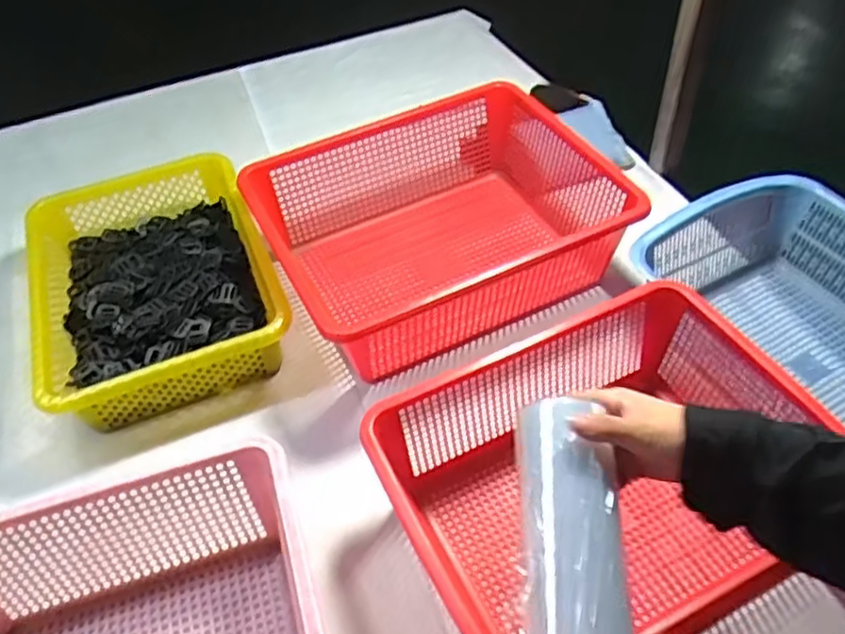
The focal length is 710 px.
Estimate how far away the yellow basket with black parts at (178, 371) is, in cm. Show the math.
Endpoints: (31, 385), (291, 311)
Physical size: about 31.7 cm
Apparent size = sqrt((291 - 31)^2 + (385 - 311)^2) = 270 px
Distance = focal length * physical size / apparent size = 710 * 31.7 / 270 = 83.4 cm
